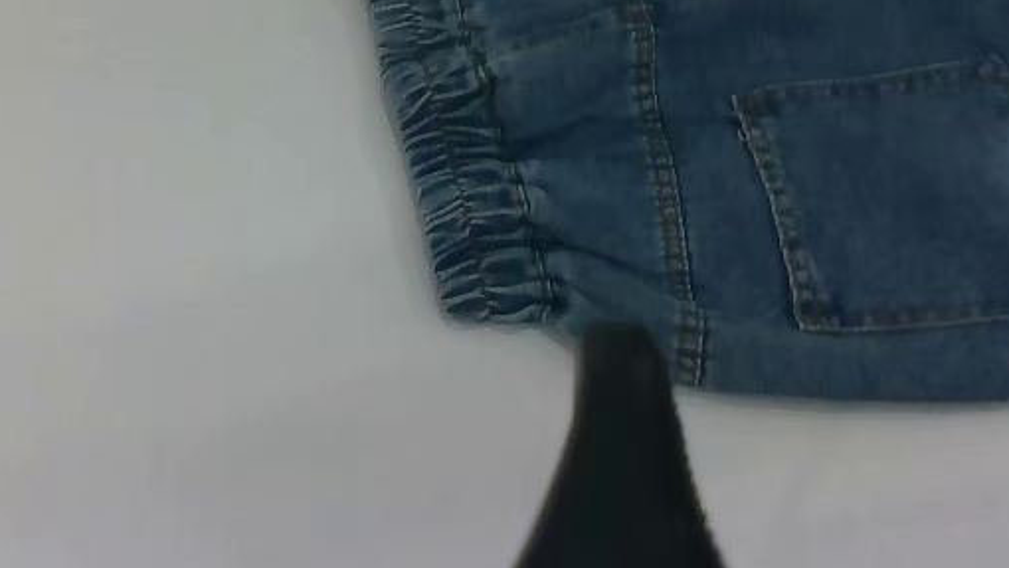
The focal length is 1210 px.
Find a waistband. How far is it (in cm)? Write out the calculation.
Position in the image: (448, 127)
Opposite edges: (393, 117), (492, 88)
Size in the image = sqrt((492 - 393)^2 + (117 - 88)^2) = 103 px
Real size ≈ 4.5 cm
Depth = focal length * real size / size in the image = 1210 * 4.5 / 103 = 52.9 cm
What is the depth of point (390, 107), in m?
0.557
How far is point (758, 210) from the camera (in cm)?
48.9
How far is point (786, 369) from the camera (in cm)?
45.6
